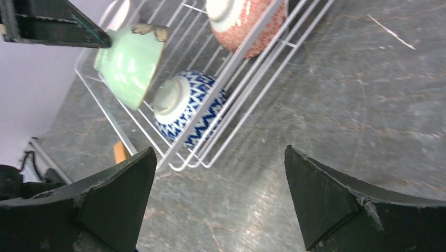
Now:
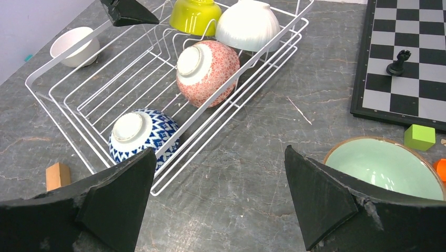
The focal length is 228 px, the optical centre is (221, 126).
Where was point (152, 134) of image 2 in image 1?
[191, 100]
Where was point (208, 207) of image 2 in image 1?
[267, 176]
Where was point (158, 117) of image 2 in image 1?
[197, 79]
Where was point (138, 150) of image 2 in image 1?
[179, 120]
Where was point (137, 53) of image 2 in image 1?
[173, 10]
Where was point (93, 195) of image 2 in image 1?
on the gripper
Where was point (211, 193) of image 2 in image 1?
[270, 160]
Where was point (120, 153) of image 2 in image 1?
[164, 126]
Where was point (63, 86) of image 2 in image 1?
hidden
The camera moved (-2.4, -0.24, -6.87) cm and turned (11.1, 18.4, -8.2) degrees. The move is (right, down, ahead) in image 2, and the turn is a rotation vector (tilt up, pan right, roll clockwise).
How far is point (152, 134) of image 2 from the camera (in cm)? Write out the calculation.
Match in image 1: (191, 100)
Lens distortion: small
Without the rotation = (191, 100) rotated by (-11.1, -18.4, 8.2) degrees = (112, 134)
Parallax in x = 112 − 152 = -40 px
Pixels from centre = 112 − 221 = -109 px
Depth = (focal length × move right − pixels from centre × move ahead) / parallax = (228 × (-2.4) − (-109) × (-6.87)) / (-40) = (-547.2 − 748.83) / (-40) = -1296.03 / (-40) = 32.4 cm
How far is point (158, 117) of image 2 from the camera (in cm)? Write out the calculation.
Match in image 1: (197, 79)
Lens distortion: small
Without the rotation = (197, 79) rotated by (-11.1, -18.4, 8.2) degrees = (124, 113)
Parallax in x = 124 − 158 = -34 px
Pixels from centre = 124 − 221 = -97 px
Depth = (focal length × move right − pixels from centre × move ahead) / parallax = (228 × (-2.4) − (-97) × (-6.87)) / (-34) = (-547.2 − 666.39) / (-34) = -1213.59 / (-34) = 35.7 cm
